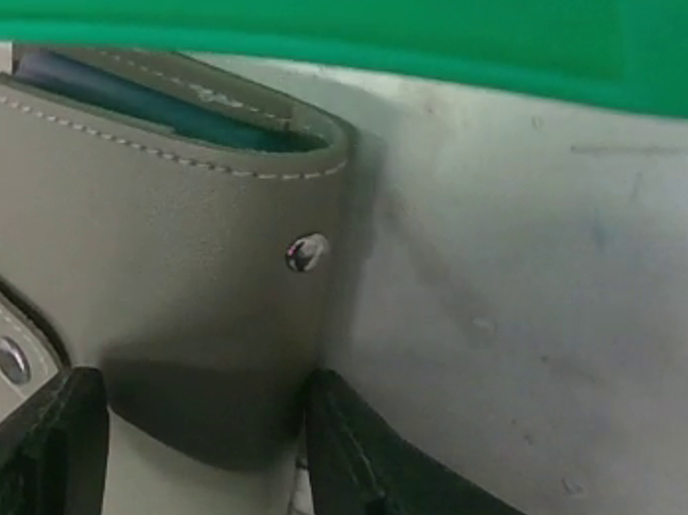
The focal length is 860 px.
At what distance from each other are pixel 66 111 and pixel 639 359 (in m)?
0.091

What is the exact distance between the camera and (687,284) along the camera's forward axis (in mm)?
115

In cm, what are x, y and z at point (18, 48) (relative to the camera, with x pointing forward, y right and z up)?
(14.2, -5.6, 3.6)

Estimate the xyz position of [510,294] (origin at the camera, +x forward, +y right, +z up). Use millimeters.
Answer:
(127, 23, -5)

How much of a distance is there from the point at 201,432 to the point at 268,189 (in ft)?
0.164

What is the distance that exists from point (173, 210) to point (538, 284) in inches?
2.10

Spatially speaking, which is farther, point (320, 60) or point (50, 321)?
point (50, 321)

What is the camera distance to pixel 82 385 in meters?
0.131

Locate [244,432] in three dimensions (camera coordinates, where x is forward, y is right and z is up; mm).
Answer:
(144, -17, -30)

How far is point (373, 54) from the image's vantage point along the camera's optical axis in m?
0.084

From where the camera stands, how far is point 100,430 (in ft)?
0.447

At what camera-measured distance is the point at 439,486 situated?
93mm

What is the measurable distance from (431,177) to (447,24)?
50 mm

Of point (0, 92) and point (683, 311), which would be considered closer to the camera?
point (683, 311)

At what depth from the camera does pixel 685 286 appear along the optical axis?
11.5 cm

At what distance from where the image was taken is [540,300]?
12.5 cm

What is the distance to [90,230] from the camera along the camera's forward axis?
0.138 m

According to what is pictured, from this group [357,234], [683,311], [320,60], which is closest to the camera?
[320,60]

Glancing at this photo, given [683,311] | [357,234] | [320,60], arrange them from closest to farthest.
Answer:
[320,60]
[683,311]
[357,234]

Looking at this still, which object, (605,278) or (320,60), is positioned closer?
(320,60)

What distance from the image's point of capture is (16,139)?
13.8 cm

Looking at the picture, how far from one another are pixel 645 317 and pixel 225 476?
0.074 m

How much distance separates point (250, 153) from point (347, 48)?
0.036m
